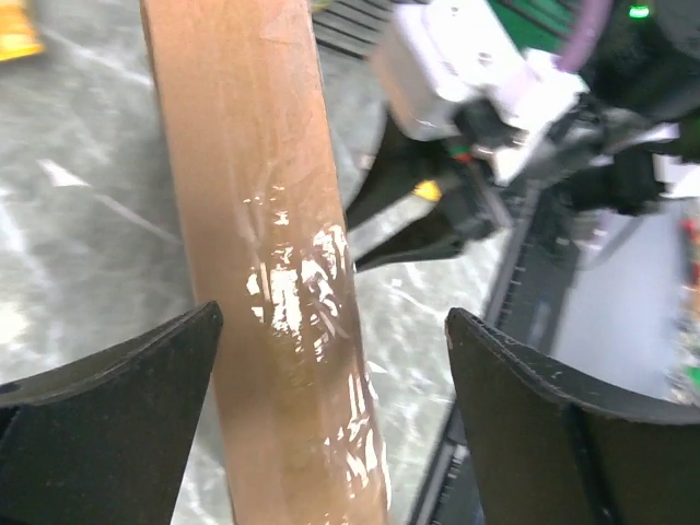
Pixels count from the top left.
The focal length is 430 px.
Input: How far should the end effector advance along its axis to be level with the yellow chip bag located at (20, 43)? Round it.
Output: around 16 centimetres
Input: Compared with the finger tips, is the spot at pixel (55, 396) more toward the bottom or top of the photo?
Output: bottom
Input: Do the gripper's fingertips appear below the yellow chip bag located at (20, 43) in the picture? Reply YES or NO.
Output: YES
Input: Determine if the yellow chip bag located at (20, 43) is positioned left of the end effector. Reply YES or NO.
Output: YES
